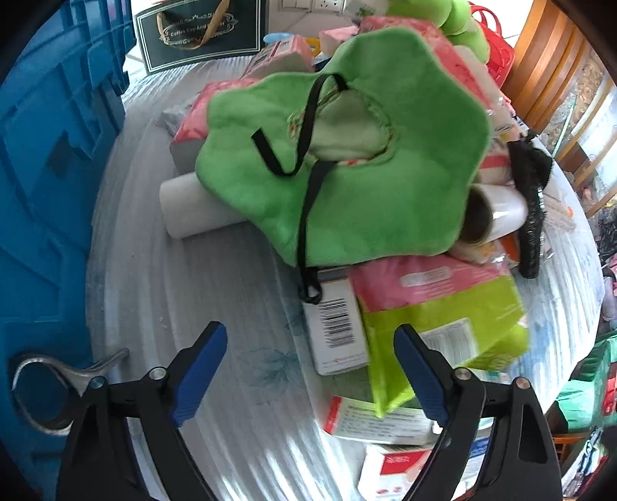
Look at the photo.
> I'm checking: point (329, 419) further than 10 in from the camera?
no
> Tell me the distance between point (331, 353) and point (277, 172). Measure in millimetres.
Estimated: 108 mm.
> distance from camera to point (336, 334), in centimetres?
That's 12.5 cm.
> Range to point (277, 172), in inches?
The depth is 5.2 in.
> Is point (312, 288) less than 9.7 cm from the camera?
no
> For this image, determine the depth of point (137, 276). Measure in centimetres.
About 15.0 cm from the camera.
